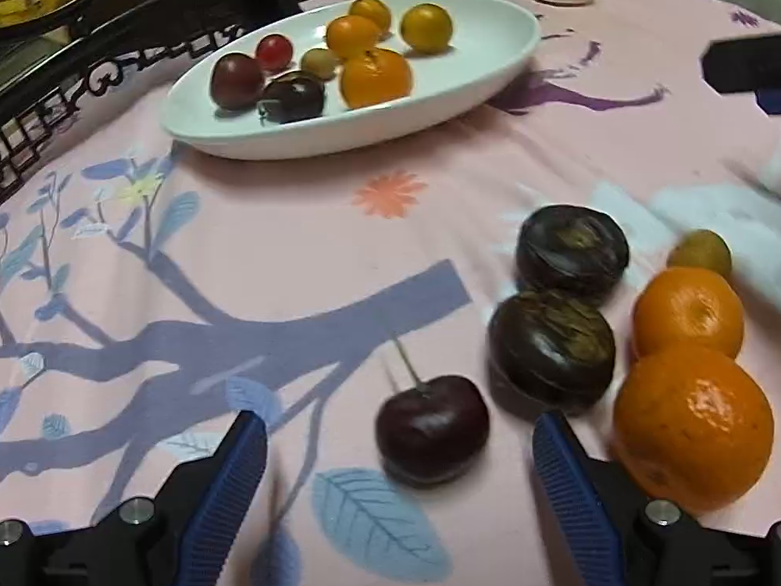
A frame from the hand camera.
Does nudging the small yellow-brown fruit at (700,254) on its right side, as the camera sees it, move it farther or closer, relative to the dark cherry at (431,430)? -> closer
If I flick the small yellow-brown fruit at (700,254) sideways toward whichever left-or-right border of the image is farthest, does it go left or right? -> left
